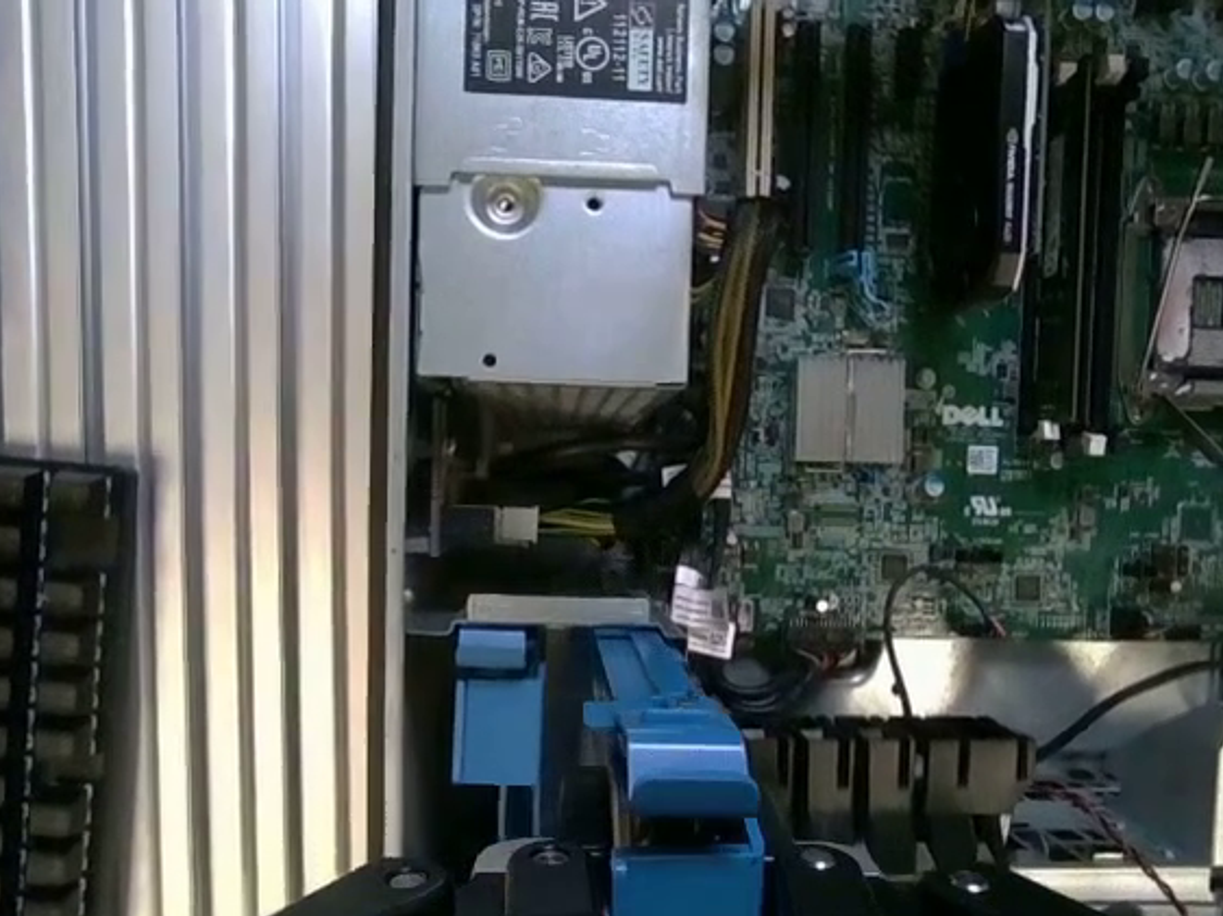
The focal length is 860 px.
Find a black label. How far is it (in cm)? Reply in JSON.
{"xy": [564, 48], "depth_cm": 19.2}
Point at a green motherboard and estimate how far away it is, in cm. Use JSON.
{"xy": [1134, 521], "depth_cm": 36.1}
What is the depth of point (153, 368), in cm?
35.7
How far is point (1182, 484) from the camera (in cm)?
36.1
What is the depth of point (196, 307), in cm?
35.7
